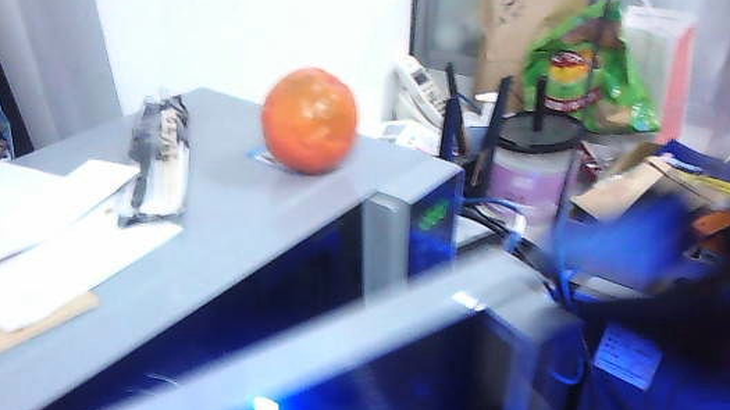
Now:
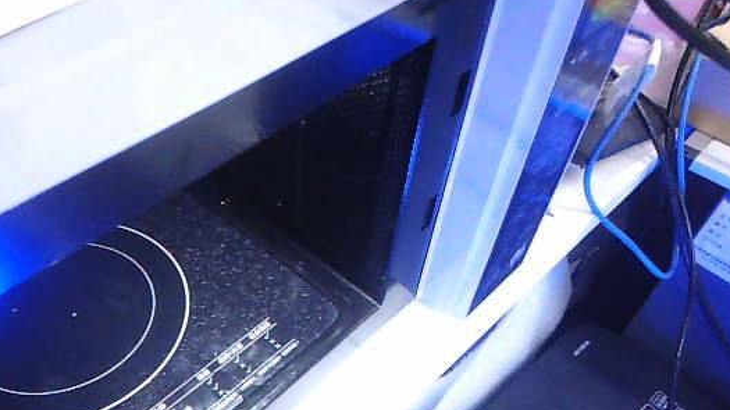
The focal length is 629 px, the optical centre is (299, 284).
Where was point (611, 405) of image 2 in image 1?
out of view
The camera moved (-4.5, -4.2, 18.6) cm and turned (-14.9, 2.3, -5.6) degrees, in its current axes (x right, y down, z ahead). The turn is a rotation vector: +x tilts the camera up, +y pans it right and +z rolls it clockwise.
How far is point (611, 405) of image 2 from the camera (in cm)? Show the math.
In image 1: out of view, so can't triangulate
Estimated depth ≈ 62.4 cm
